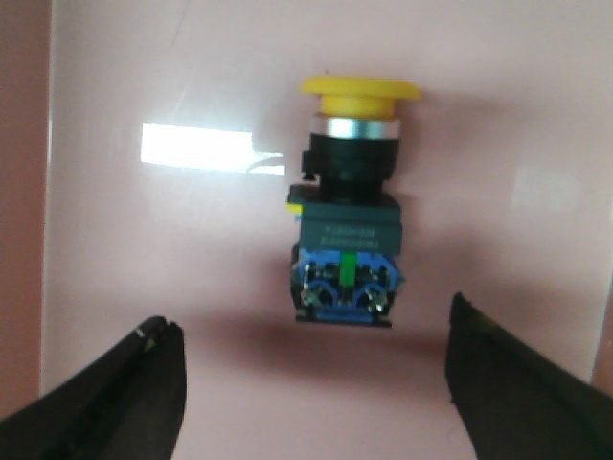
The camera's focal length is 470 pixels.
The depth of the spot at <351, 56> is 16.9 cm.
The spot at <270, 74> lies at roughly 17.0 cm from the camera.
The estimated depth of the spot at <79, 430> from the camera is 7.0 cm.
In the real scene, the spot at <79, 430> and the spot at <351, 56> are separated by 14.2 cm, point to point.
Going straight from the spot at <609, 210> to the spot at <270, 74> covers 13.5 cm.
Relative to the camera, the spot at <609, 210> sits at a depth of 17.8 cm.
